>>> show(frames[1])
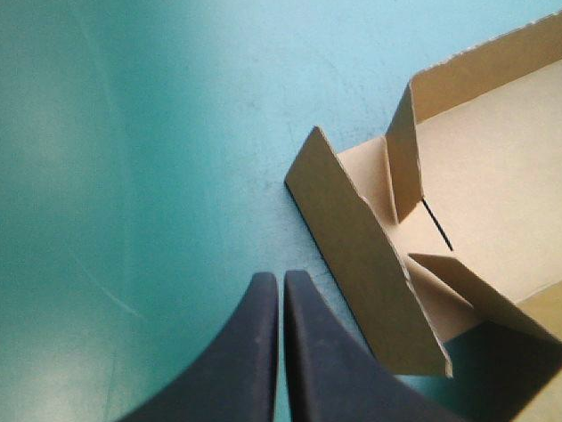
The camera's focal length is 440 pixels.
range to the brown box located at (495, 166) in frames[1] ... 41.5 centimeters.
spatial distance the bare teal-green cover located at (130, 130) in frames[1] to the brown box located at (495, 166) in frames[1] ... 34.1 centimeters.
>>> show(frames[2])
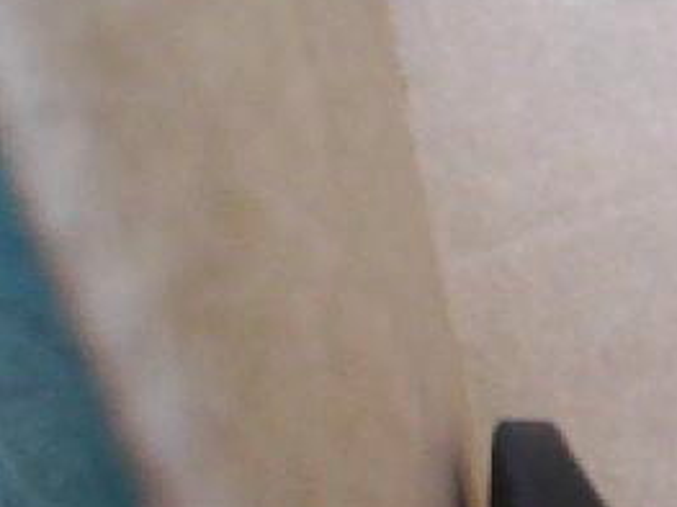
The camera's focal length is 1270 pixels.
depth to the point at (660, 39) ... 17.4 centimeters.
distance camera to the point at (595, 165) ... 17.8 centimeters.
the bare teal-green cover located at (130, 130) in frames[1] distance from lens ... 40.2 centimeters.
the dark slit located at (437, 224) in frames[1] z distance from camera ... 39.7 centimeters.
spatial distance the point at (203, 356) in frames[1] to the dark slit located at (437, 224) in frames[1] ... 35.3 centimeters.
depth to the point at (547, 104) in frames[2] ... 17.7 centimeters.
